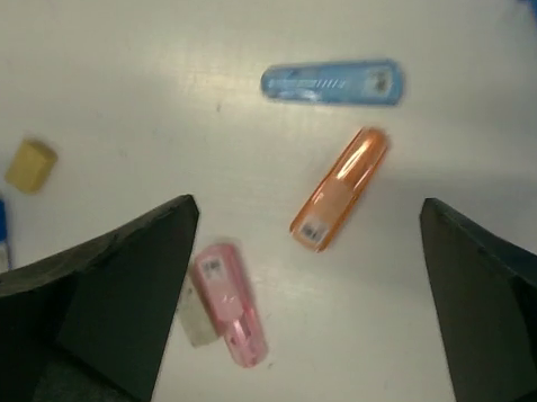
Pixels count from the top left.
(1) To grasp the tan eraser at x=33, y=163, what opening width is needed? Report lengths in mm.
Solution: 26
(2) Work out how long the tan eraser at x=33, y=163 is. Report lengths in mm.
Solution: 37
